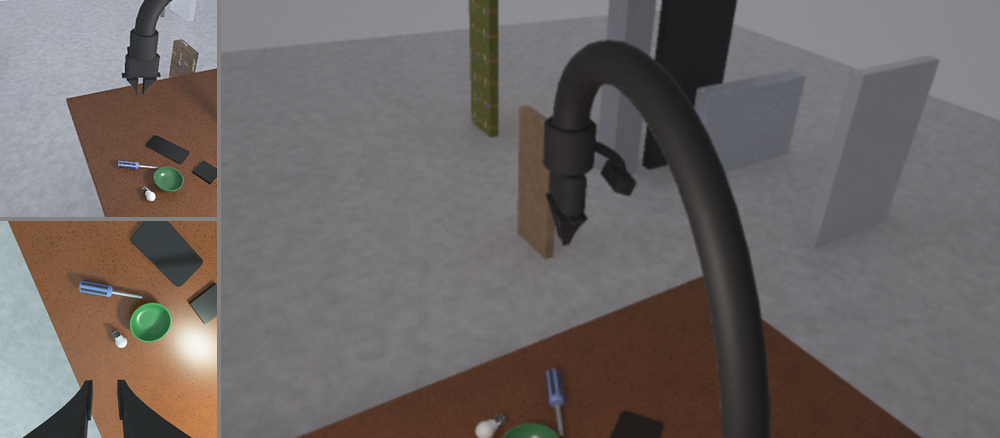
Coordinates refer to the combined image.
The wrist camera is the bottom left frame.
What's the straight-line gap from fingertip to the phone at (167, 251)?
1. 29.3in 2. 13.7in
2. 13.7in
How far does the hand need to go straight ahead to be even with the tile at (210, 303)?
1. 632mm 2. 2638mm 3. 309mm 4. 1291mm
3. 309mm
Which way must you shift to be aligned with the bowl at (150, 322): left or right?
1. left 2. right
2. right
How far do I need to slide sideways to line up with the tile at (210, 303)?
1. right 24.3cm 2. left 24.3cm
1. right 24.3cm
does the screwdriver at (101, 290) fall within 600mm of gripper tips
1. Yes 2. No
1. Yes
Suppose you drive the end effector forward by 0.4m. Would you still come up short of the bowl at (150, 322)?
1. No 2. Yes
1. No
